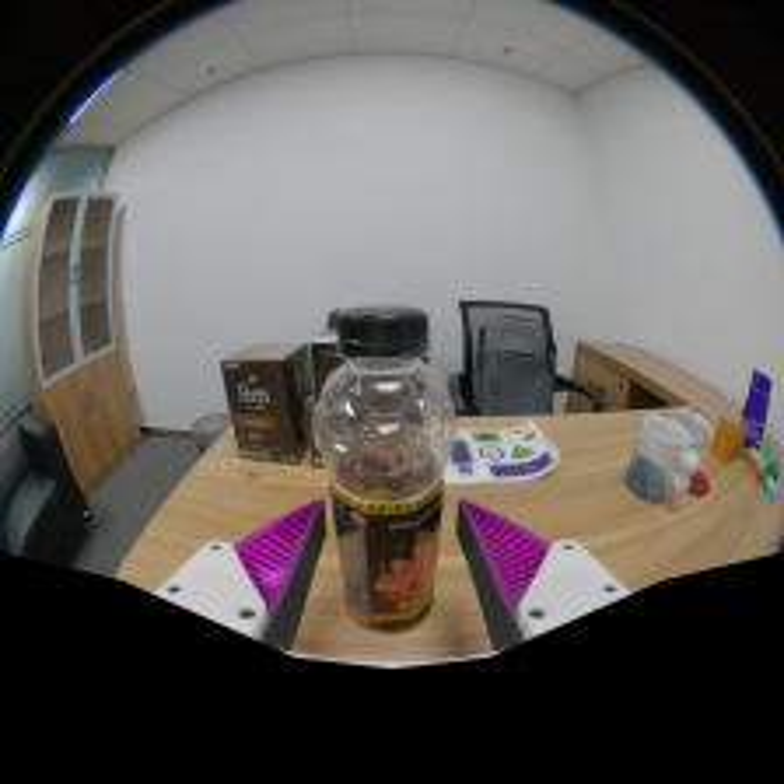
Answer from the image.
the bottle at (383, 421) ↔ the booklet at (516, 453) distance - 35.9 cm
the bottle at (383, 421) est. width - 5.3 cm
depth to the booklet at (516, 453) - 42.3 cm
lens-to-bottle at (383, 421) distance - 12.7 cm
